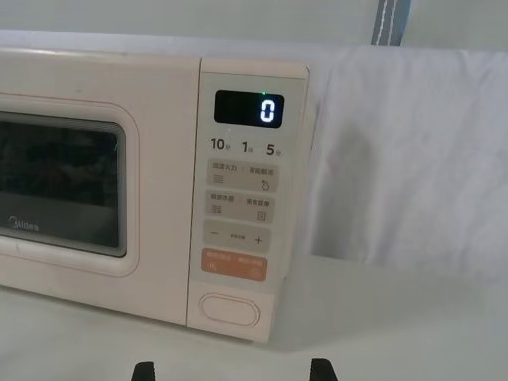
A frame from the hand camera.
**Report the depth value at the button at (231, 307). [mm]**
Around 364 mm.

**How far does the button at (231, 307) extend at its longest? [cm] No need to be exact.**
Around 6 cm.

